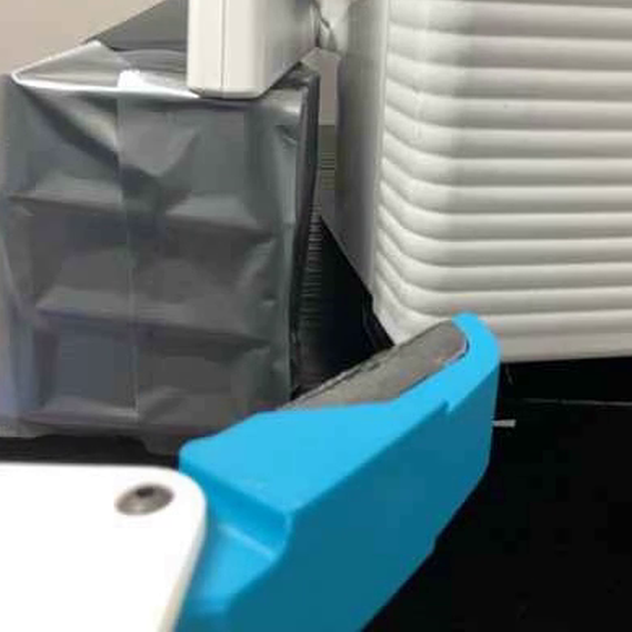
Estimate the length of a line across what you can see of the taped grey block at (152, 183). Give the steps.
Real size ≈ 15.0 cm
Endpoints: (144, 441), (159, 6)
Size in pixels = sqrt((159 - 144)^2 + (441 - 6)^2) = 435 px
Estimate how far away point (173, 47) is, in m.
0.231
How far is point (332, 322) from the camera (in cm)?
30.5
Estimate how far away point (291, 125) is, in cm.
19.9
